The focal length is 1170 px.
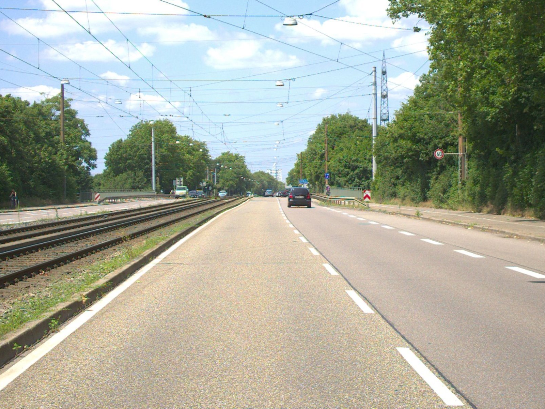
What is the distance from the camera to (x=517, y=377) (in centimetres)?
951

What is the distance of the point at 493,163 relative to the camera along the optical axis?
63.9m

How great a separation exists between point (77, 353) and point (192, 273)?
9.53 metres

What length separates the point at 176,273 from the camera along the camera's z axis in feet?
65.6

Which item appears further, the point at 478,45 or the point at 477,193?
the point at 477,193

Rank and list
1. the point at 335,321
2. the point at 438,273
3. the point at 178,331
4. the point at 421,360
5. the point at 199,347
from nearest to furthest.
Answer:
the point at 421,360, the point at 199,347, the point at 178,331, the point at 335,321, the point at 438,273

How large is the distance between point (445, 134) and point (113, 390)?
69.1 m

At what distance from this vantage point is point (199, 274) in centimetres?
1973

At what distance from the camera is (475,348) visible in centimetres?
1102

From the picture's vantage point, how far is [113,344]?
11.1 metres

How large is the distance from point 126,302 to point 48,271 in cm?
559

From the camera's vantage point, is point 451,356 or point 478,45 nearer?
point 451,356

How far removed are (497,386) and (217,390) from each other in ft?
6.96

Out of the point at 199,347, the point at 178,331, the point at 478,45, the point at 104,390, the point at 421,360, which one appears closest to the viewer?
the point at 104,390

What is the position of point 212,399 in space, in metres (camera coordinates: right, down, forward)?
(-0.43, 1.38, 8.34)

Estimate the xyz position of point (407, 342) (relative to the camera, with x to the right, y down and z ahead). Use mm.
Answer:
(1331, 1346, 11470)

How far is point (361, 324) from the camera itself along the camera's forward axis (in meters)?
12.9

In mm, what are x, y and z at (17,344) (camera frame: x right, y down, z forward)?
(-2236, 1215, 10237)

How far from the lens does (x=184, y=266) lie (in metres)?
21.9

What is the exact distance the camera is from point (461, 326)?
1286cm

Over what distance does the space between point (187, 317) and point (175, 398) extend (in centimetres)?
505

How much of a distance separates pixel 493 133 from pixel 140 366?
171ft

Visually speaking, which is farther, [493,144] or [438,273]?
[493,144]
